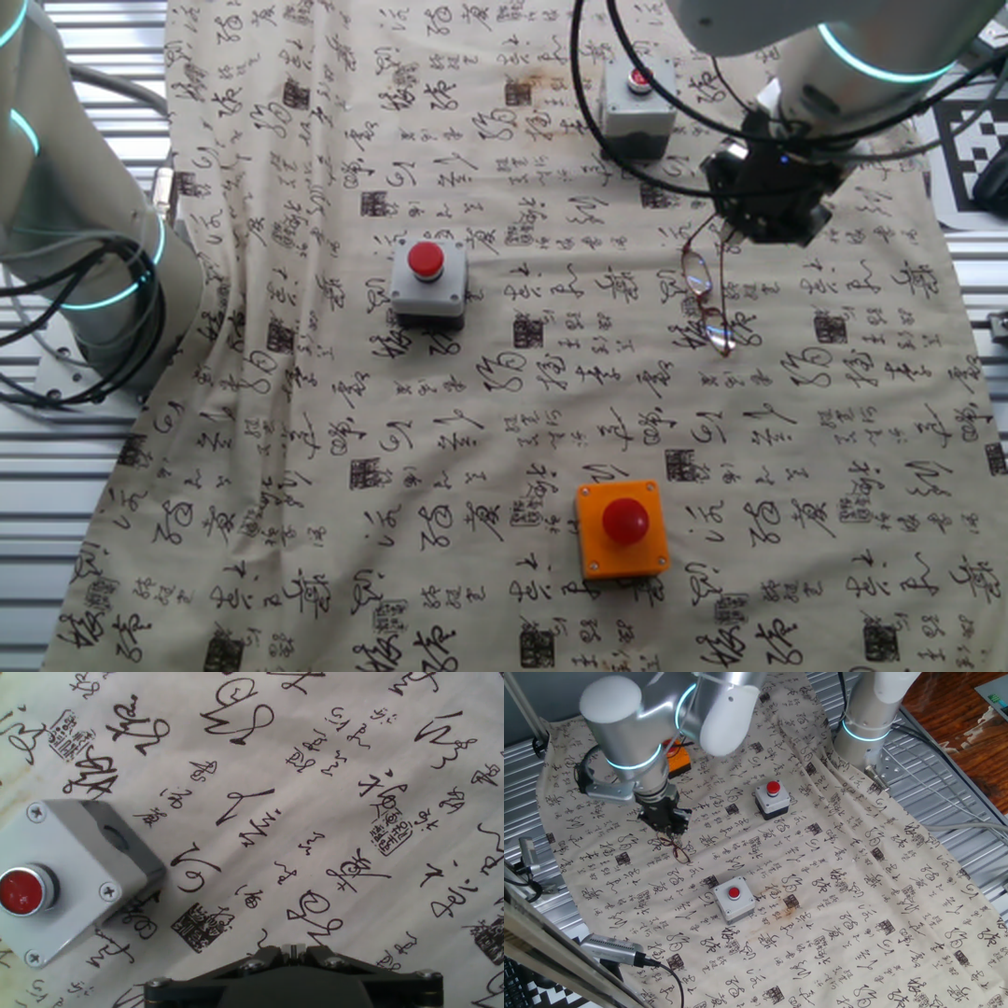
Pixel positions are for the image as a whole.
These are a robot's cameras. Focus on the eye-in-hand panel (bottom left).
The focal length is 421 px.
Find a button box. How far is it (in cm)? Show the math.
Location: (65, 882)
Edge pixels: (21, 818), (98, 921)
Span in the image = sqrt((98 - 21)^2 + (921 - 818)^2) = 129 px
Actual span ≈ 7.1 cm
Distance from the camera = focal length * actual span / span in the image = 421 * 7.1 / 129 = 23.2 cm
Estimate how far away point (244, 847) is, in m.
0.318
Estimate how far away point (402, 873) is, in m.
0.322
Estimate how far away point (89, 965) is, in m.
0.325
